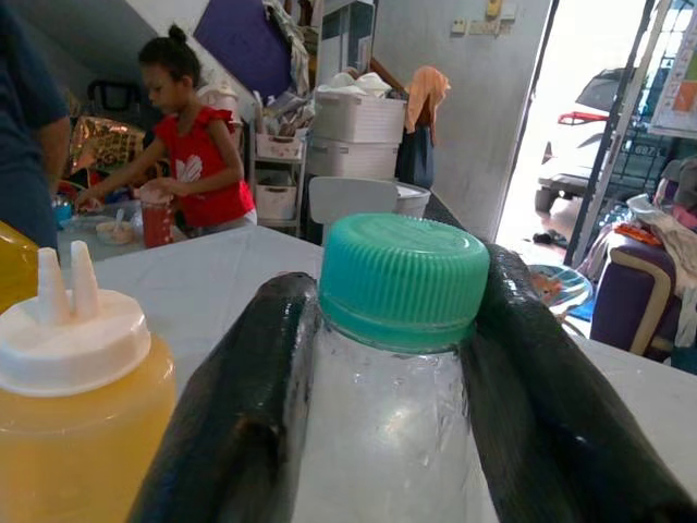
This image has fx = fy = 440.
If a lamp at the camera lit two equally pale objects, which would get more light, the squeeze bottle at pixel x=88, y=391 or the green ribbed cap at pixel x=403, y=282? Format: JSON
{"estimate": "the green ribbed cap"}
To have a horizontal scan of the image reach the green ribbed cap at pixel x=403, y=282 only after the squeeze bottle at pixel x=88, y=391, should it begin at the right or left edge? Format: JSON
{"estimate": "left"}
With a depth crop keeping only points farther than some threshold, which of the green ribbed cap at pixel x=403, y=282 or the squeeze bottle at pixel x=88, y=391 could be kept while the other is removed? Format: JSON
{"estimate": "the squeeze bottle"}
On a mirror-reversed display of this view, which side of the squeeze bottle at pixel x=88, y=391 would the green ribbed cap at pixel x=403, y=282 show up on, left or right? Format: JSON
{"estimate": "left"}
